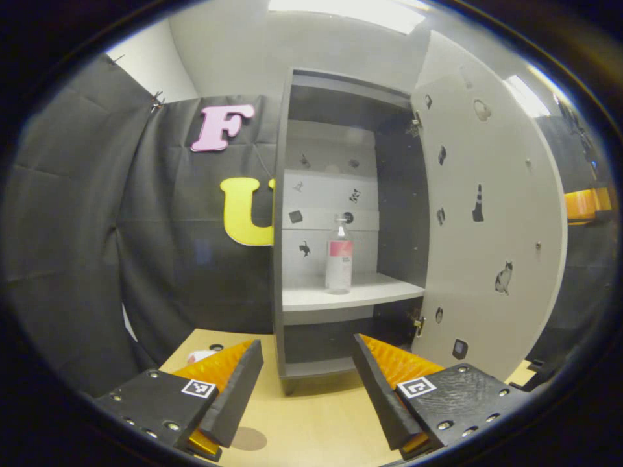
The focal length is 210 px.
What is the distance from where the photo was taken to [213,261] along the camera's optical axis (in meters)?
0.775

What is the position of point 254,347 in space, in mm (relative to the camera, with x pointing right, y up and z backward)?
(-42, -97, -130)

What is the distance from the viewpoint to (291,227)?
2.251 feet

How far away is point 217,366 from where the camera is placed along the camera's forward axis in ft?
0.306

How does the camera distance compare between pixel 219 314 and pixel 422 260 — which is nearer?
pixel 422 260

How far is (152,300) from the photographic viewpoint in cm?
68.9

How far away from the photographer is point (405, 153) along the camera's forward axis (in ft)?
1.807

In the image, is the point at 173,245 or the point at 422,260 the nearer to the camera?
the point at 422,260

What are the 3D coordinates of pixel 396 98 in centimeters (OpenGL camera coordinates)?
(25.5, 45.7, -45.6)

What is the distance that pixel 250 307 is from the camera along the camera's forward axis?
79.9 cm

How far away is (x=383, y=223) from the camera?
70.3 cm

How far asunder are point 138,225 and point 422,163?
1.098 metres

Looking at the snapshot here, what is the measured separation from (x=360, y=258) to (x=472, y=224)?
0.454 meters

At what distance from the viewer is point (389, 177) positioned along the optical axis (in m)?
0.655

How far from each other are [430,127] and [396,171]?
22.5 centimetres

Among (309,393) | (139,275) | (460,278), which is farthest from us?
(139,275)

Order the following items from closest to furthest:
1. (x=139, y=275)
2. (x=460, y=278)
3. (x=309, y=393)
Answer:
(x=460, y=278) < (x=309, y=393) < (x=139, y=275)

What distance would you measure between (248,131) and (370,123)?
566 millimetres

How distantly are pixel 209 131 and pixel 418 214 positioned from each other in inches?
38.92

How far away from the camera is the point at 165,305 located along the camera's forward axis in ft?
2.351

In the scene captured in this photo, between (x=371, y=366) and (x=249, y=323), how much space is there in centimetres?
84.7

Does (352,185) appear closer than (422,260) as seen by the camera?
No

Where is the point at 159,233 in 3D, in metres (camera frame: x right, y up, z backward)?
(-0.652, 0.002, -0.717)
